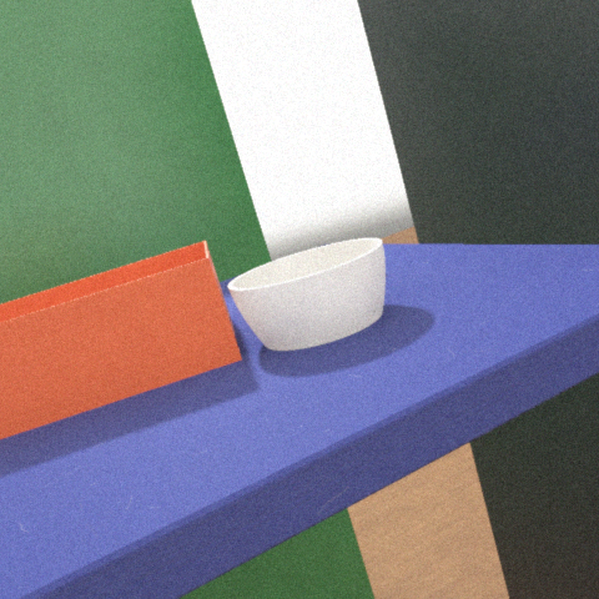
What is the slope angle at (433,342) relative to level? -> 0 deg
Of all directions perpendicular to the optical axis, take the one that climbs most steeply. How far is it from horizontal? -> 78 deg
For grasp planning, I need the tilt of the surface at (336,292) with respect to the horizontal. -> 79 deg
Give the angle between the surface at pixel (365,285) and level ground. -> 77 deg
